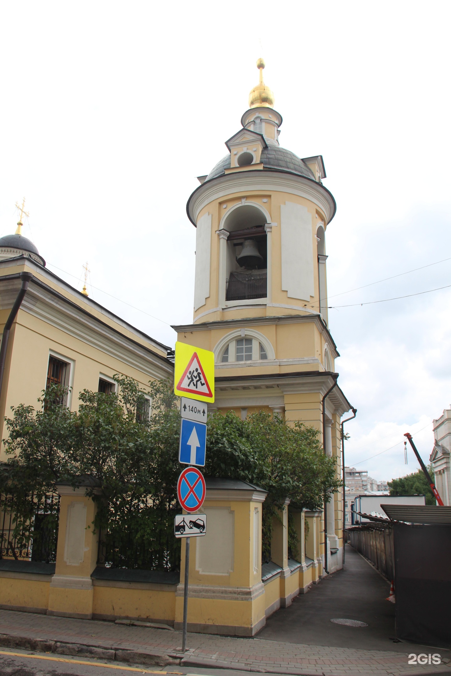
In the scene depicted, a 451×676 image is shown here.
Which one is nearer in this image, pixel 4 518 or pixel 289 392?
pixel 4 518

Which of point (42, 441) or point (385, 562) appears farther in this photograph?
point (385, 562)

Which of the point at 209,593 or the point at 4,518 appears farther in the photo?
the point at 4,518

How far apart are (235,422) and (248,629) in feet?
12.5

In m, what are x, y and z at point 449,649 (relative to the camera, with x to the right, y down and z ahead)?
(3.42, 4.78, 8.15)

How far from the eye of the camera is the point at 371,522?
76.0ft

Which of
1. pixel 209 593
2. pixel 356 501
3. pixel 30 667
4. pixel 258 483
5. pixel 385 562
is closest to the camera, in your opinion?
pixel 30 667

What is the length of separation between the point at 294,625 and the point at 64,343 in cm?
911

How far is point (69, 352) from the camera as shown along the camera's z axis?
1490 centimetres

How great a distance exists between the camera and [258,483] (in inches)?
408

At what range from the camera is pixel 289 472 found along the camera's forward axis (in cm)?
1166

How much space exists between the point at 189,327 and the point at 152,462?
12400 millimetres

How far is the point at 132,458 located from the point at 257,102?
23758 millimetres

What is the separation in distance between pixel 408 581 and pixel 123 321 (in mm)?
13058

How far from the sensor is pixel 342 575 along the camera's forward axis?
1919cm

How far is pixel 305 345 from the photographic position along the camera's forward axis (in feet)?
65.0

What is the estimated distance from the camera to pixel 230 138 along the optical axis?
921 inches

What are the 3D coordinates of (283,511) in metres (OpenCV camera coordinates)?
(1.25, 3.75, 11.48)

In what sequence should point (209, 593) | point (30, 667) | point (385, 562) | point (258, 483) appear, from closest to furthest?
point (30, 667) < point (209, 593) < point (258, 483) < point (385, 562)

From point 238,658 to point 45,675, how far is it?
8.26ft

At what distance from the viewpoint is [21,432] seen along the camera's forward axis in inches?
389

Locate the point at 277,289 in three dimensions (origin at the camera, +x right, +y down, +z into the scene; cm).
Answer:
(202, -190, 2092)

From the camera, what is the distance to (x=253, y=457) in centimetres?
1004
